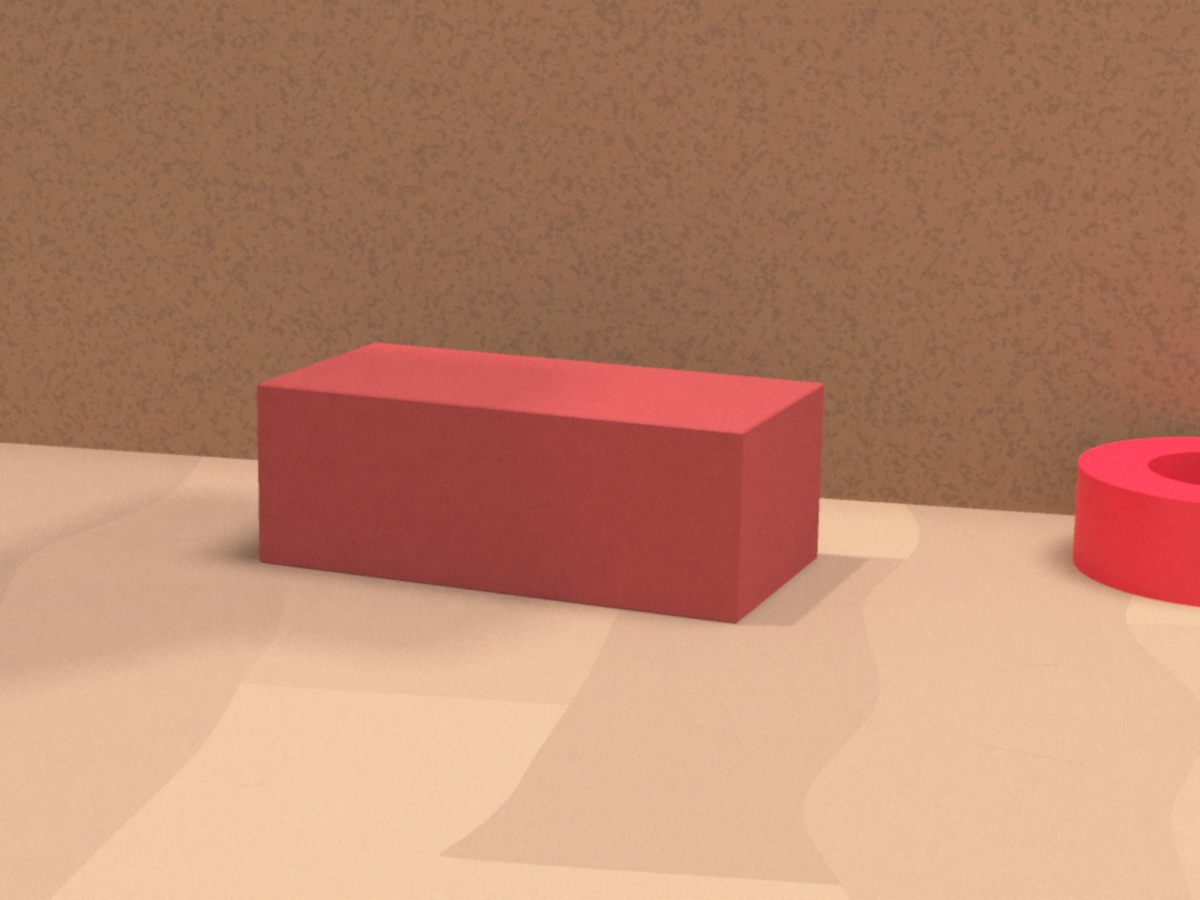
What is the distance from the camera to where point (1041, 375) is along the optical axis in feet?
1.65

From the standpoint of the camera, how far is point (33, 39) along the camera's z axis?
20.95 inches

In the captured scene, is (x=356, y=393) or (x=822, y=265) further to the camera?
(x=822, y=265)

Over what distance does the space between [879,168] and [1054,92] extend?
37mm

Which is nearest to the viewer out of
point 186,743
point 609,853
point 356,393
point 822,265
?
point 609,853

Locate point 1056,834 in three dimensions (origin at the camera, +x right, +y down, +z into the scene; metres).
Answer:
(0.061, 0.052, 0.334)

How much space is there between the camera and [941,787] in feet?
1.15

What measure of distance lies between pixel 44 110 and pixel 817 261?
0.557ft

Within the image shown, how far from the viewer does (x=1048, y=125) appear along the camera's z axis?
491 mm

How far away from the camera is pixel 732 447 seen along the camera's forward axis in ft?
1.38

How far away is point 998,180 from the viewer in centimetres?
49.5

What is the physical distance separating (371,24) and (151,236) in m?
0.07

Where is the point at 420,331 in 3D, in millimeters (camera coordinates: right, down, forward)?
(-38, -25, 528)

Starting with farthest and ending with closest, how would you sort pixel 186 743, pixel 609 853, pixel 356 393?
1. pixel 356 393
2. pixel 186 743
3. pixel 609 853

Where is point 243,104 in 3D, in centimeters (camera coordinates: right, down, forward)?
(-7.5, -7.3, 52.5)

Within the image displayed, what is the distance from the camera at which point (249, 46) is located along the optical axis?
1.713 feet

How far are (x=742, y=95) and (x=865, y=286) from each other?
46 millimetres

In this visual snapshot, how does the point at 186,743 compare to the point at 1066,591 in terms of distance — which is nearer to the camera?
the point at 186,743

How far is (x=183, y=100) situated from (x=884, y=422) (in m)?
0.16

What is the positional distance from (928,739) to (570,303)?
175mm

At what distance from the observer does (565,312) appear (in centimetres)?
52.0

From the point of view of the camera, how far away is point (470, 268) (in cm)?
52.2

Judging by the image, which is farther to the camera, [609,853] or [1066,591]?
[1066,591]
